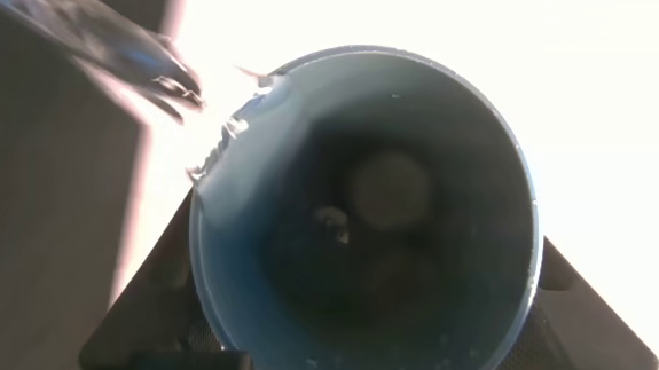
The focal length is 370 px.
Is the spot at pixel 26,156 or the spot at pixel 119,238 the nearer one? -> Should be the spot at pixel 26,156.
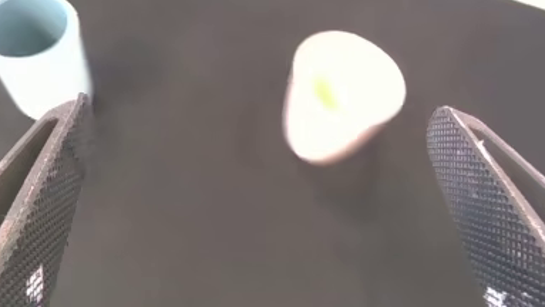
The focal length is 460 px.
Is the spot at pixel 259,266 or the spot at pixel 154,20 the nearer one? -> Should be the spot at pixel 259,266.
